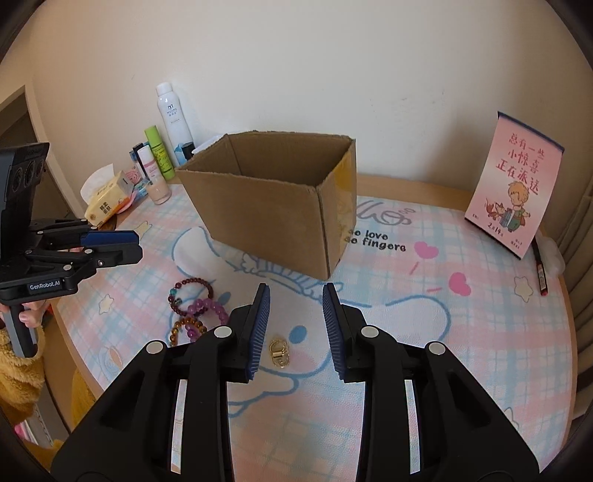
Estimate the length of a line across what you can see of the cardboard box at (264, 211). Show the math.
True size ≈ 14.7 cm
Edges: (262, 258), (269, 132)
Size in pixels = √((269 - 262)² + (258 - 132)²) = 126 px
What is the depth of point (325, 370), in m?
0.17
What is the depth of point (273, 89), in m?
0.35
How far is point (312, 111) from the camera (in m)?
0.35
